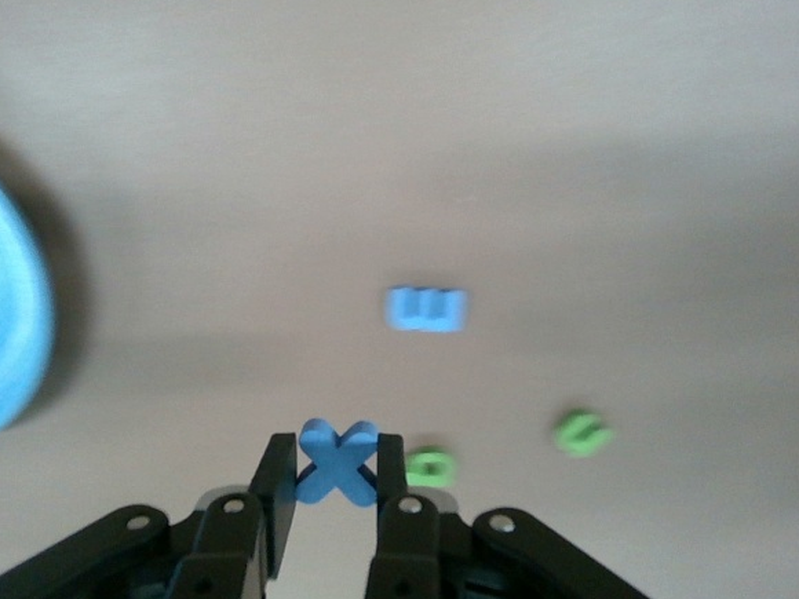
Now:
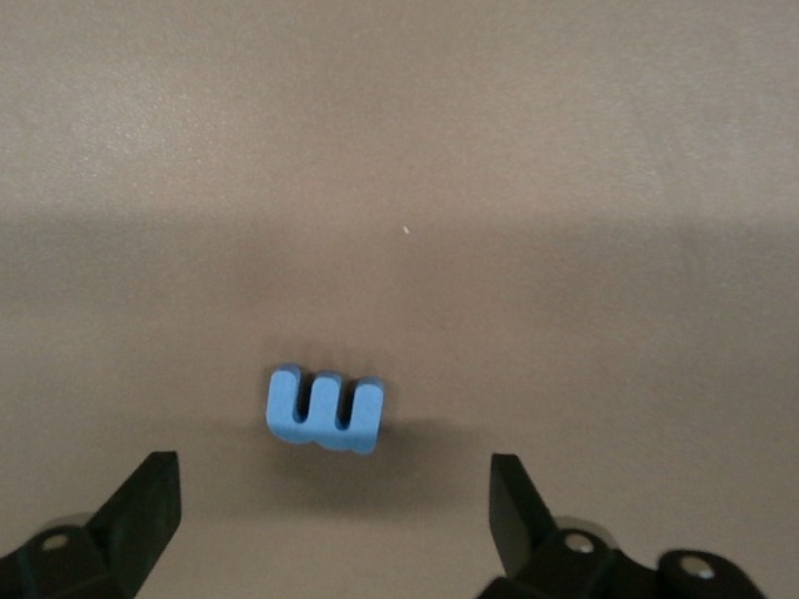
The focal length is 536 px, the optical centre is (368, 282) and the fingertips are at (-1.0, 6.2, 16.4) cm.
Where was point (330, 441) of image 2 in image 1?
[431, 327]
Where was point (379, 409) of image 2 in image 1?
[461, 305]
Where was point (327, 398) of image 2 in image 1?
[427, 302]
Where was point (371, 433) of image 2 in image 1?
[457, 319]
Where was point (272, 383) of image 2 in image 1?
[390, 297]
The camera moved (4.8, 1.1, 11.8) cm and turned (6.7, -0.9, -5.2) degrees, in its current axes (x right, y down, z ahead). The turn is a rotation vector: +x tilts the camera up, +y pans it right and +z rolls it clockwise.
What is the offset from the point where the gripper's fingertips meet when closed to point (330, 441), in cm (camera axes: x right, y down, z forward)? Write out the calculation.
Same point in image 1: (431, 327)
Lens distortion: small
Corrected for the turn = (431, 327) rotated by (-6.7, 0.9, 5.2) degrees = (433, 397)
Disparity in x = 433 - 330 = 103 px
Pixels from centre = 433 - 368 = 65 px
Depth = (focal length * move right - pixels from centre * move ahead) / disparity = (536 * 4.8 - 65 * 11.8) / 103 = (2572.8 - 767) / 103 = 1805.8 / 103 = 17.5 cm
Right of the camera = (x - centre x) * depth / focal length = (330 - 368) * 17.5 / 536 = -1.2 cm
Down from the camera = (y - centre y) * depth / focal length = (441 - 282) * 17.5 / 536 = 5.2 cm
From the fingertips = (right, down, depth) - fingertips = (-1.2, 5.2, 17.5) - (-1.0, 6.2, 16.4) = (-0.2, -1.0, 1.1) cm
Between the fingers? maybe
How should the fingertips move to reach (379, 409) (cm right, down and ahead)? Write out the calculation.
Same point in image 1: (461, 305)
Lens distortion: small
Corrected for the turn = (461, 305) rotated by (-6.7, 0.9, 5.2) degrees = (466, 377)
Disparity in x = 466 - 379 = 87 px
Pixels from centre = 466 - 368 = 98 px
Depth = (focal length * move right - pixels from centre * move ahead) / disparity = (536 * 4.8 - 98 * 11.8) / 87 = (2572.8 - 1156.4) / 87 = 1416.4 / 87 = 16.3 cm
Right of the camera = (x - centre x) * depth / focal length = (379 - 368) * 16.3 / 536 = 0.3 cm
Down from the camera = (y - centre y) * depth / focal length = (409 - 282) * 16.3 / 536 = 3.9 cm
From the fingertips = (right, down, depth) - fingertips = (0.3, 3.9, 16.3) - (-1.0, 6.2, 16.4) = (1.3, -2.3, -0.1) cm
Between the fingers? no
